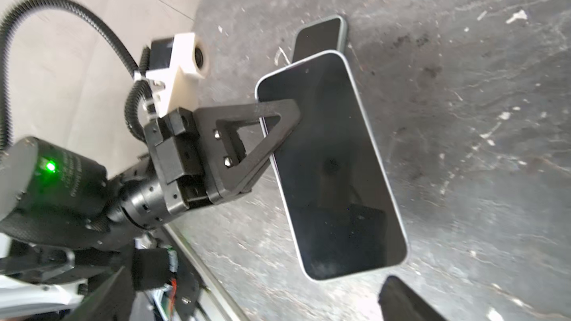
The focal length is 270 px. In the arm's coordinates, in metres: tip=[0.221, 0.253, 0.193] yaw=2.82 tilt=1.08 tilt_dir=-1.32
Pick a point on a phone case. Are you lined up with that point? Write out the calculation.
Phone case: pixel (376, 160)
Where the gripper would land, going straight down: (416, 261)
Error right in the image ≈ 0.009 m (measured in the arm's xy plane; from this camera angle, the point appears left of the landing spot)
Error up in the image ≈ 0.063 m
Image right, in the arm's axes = (cos(yaw), sin(yaw)) = (cos(2.82), sin(2.82)) = (-0.949, 0.316)
Image up, in the arm's axes = (-sin(yaw), cos(yaw)) = (-0.316, -0.949)
Move = error right * image right + error up * image up = 0.009 * (-0.949, 0.316) + 0.063 * (-0.316, -0.949) = (-0.028, -0.057) m
Target = tip + move = (0.221, 0.253) + (-0.028, -0.057) = (0.193, 0.196) m
Length of the move = sqrt((-0.028)^2 + (-0.057)^2) = 0.064 m
Lined up (within 0.02 m)? 0.064 >= 0.02, so no
